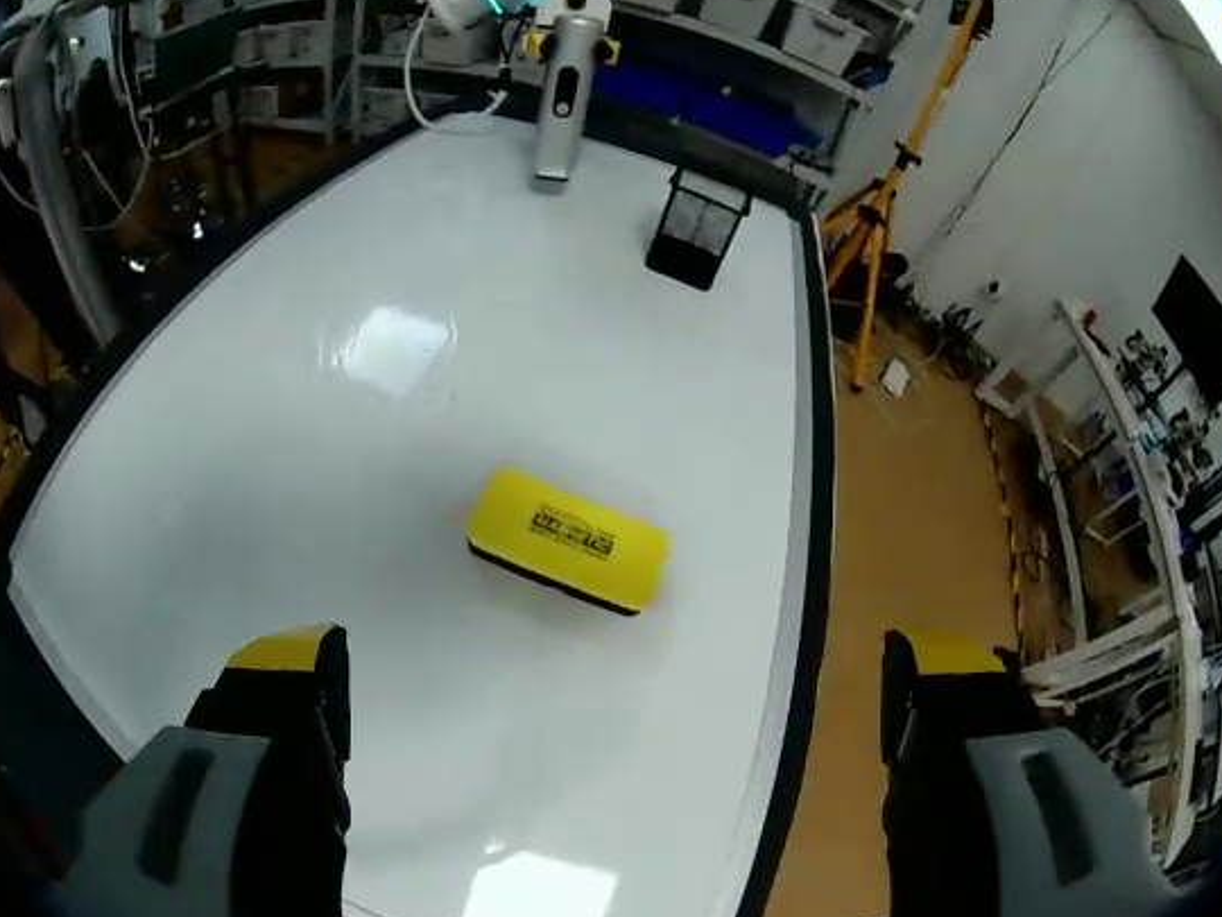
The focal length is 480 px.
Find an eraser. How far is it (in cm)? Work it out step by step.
Pixel: (569, 537)
Edge pixels: (475, 504), (662, 579)
Size in the image = √((662 − 475)² + (579 − 504)²) = 201 px
Real size ≈ 11.1 cm
Distance from the camera = focal length × real size / size in the image = 480 × 11.1 / 201 = 26.5 cm
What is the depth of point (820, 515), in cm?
33.6
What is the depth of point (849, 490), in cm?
141.1
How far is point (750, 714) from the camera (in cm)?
24.0
